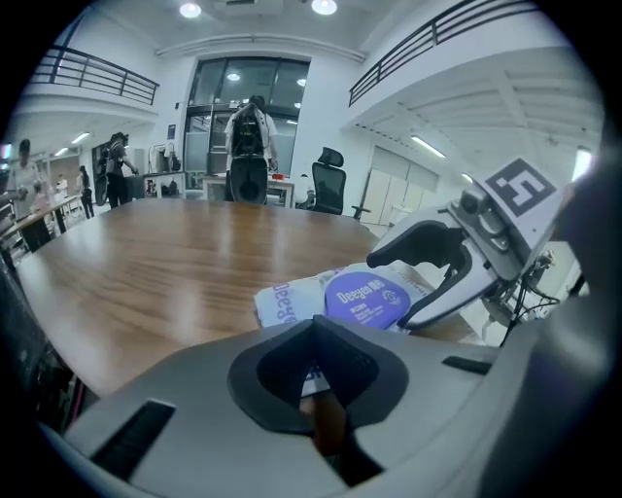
Estimate the distance between the camera and pixel (x=367, y=140). In feet, please. Leave out the unit.
12.1
please estimate depth for pixel (x=324, y=192)
In feet, please. Leave out the unit.
4.9
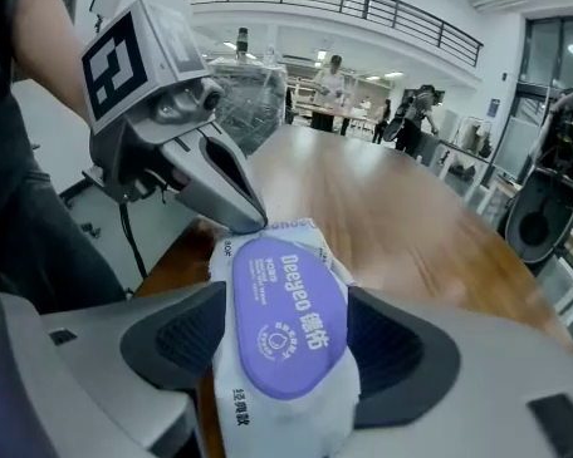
Estimate the distance between the camera and pixel (x=341, y=172). In feet, please. Leave out the unit.
1.4
please estimate depth for pixel (x=342, y=252)
In feet, please. Leave out the unit.
0.7
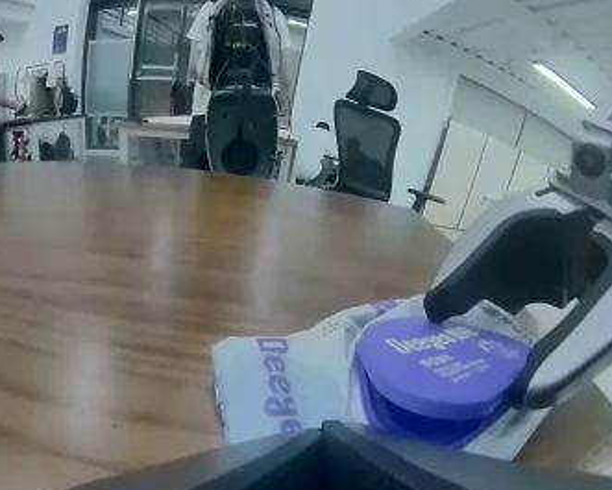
Estimate the distance between the camera and pixel (x=294, y=52). In feet, please. Leave out the unit.
12.5
please estimate depth for pixel (x=306, y=296)
In feet, please. Leave out the unit.
0.7
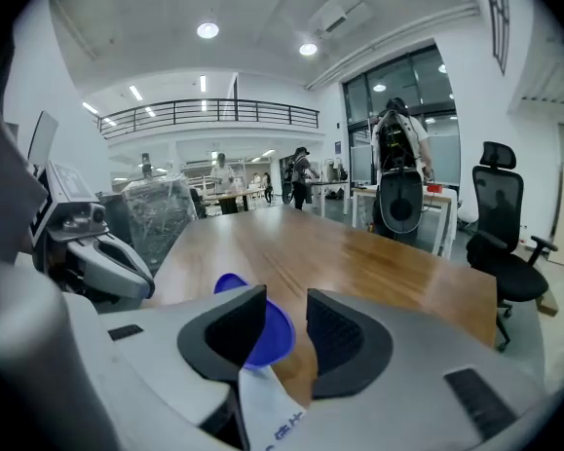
Estimate the distance between the camera and pixel (x=258, y=234). In feet, please. Leave out the unit.
1.7
please estimate depth for pixel (x=263, y=250)
In feet, please. Leave out the unit.
1.3
